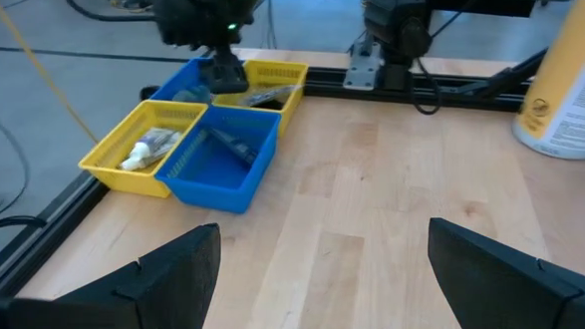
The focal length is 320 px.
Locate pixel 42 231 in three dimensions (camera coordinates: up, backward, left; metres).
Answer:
(-0.079, -0.371, 0.292)

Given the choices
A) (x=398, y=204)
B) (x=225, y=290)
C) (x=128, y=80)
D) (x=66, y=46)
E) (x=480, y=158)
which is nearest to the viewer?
(x=225, y=290)

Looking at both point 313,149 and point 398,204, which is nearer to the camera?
point 398,204

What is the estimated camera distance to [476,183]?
40.3 cm

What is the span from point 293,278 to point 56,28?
14.080 feet

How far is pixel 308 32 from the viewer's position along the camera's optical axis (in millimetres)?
2740

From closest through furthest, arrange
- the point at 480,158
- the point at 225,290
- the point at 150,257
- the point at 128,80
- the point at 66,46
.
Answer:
the point at 150,257 < the point at 225,290 < the point at 480,158 < the point at 128,80 < the point at 66,46

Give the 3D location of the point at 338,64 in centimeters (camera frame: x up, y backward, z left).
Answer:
(20.0, -65.1, -9.2)

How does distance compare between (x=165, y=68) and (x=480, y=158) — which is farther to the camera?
(x=165, y=68)

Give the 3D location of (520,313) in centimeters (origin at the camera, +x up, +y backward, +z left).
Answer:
(-3.2, -6.7, -4.8)

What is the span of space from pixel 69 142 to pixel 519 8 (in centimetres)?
224.1

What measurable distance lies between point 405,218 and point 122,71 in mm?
2816

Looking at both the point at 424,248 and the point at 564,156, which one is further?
the point at 564,156

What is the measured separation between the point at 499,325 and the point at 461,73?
0.624m

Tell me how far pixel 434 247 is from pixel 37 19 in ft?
16.185

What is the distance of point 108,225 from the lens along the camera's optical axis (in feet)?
1.291

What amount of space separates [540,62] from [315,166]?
0.352m

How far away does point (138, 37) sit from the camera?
3.115 metres

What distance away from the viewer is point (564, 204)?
14.50 inches

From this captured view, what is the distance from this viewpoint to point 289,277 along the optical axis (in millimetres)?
328

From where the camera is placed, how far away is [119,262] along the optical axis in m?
0.354

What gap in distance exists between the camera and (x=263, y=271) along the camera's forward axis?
335 mm

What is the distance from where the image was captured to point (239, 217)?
1.276 ft
